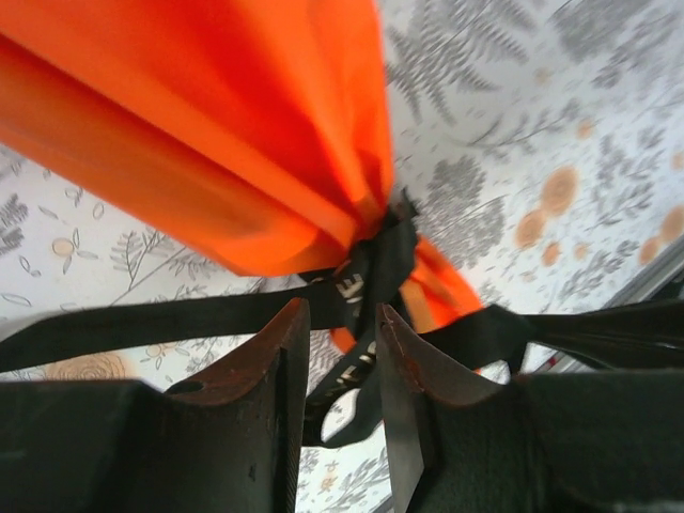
If I'm looking through this camera, how far away is the point at column 518, row 325? Measure in mm. A rough figure will do. Write numbers in words.
One hundred ninety-four millimetres.
Estimate the true distance between the point at column 553, row 208 and the point at column 267, row 314. Measure in mm. A rough figure will do. Write numbers in words.
Two hundred fifty-three millimetres.
Where along the depth axis is the point at column 267, row 314, counting from the camera? Measure in mm. A rough figure will do. Write numbers in words.
Two hundred fifty-eight millimetres.
Is it the case that the point at column 553, row 208 lies farther from the camera than the point at column 171, row 313?
Yes.
Using depth, how far is the point at column 381, row 339 from the point at column 573, row 19? Measure in mm. A rough figure will do. Write numbers in words.
Three hundred four millimetres.
Say the depth of the point at column 121, row 339. Measure in mm. A rough figure will do. Write numbers in words.
Two hundred thirty-five millimetres.
